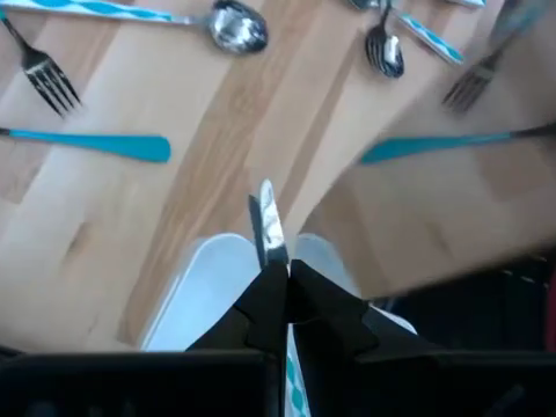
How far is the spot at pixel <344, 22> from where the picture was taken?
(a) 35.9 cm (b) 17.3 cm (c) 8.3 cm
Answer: a
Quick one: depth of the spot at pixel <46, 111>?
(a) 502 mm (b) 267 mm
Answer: b
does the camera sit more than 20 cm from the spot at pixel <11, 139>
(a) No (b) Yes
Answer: b
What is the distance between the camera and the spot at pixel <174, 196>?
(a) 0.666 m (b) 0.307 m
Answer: b
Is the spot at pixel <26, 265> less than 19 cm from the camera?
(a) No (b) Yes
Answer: a
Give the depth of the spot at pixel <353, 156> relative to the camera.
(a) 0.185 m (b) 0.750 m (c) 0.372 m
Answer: c
